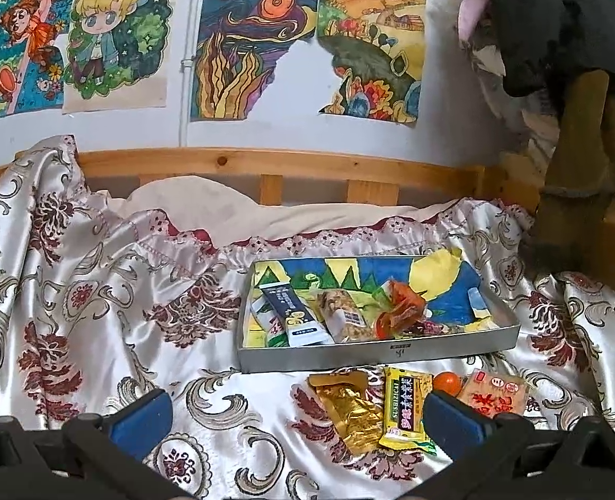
Find the real distance, not the image one, between point (340, 331) and point (61, 401).

The distance from point (340, 331) to point (61, 401) is 12.5 inches.

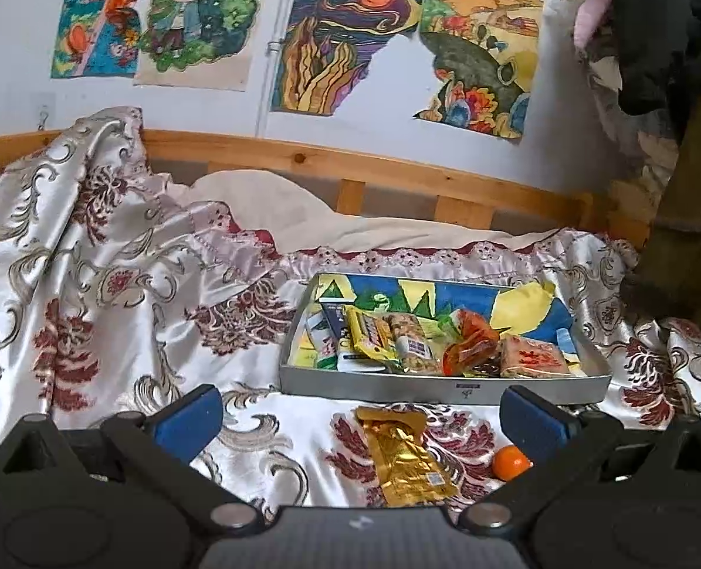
Find the real distance, not the image one, between point (51, 234) and point (691, 121).

The distance from point (51, 234) to point (691, 121) is 33.3 inches.

